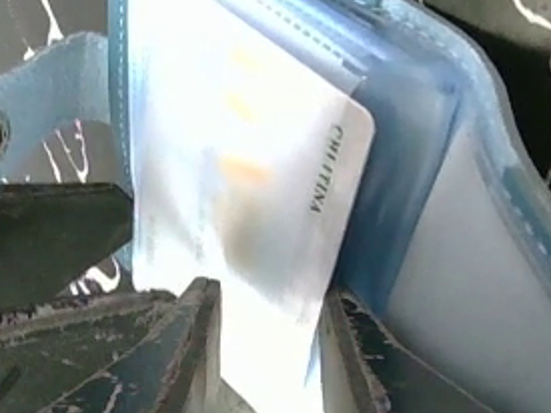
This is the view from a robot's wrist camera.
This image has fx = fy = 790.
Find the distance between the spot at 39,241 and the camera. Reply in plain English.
It's roughly 18.5 centimetres from the lens.
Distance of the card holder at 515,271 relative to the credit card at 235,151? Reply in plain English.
That's roughly 5.5 centimetres.
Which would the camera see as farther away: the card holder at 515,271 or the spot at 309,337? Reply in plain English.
The spot at 309,337 is further.
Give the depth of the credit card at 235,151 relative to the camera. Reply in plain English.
The camera is 14.1 centimetres from the credit card at 235,151.
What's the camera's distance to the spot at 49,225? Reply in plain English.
The depth is 18.4 centimetres.
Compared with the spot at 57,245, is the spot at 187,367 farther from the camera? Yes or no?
no
